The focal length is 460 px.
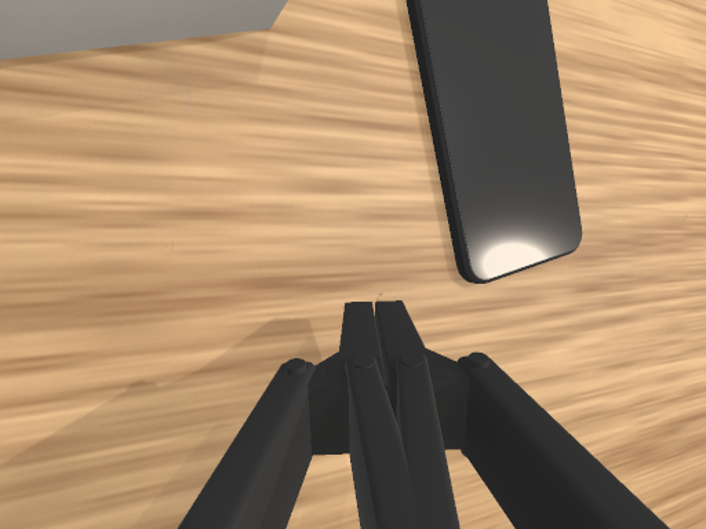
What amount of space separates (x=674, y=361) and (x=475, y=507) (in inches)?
5.93

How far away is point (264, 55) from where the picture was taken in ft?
0.502

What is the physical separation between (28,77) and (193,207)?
0.054 meters

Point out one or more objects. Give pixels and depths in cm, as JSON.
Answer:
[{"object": "phone", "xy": [498, 132], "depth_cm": 18.7}]

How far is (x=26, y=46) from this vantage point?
119mm

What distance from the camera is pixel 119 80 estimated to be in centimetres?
13.5

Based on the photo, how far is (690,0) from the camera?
0.836ft

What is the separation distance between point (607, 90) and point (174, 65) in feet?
0.664

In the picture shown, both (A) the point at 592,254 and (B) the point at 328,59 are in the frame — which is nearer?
(B) the point at 328,59

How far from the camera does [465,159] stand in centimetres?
18.0

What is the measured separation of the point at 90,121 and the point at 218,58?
4.4 cm

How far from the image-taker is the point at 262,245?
0.155 meters

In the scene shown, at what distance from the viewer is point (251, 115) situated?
0.152 meters

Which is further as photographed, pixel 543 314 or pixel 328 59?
pixel 543 314

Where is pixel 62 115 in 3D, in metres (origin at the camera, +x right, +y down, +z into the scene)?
(-0.082, -0.042, 0.129)

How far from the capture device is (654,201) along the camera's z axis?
24.6 centimetres

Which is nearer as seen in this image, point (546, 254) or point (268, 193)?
point (268, 193)

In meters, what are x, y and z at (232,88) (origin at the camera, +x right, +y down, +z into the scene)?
(-0.039, -0.057, 0.149)
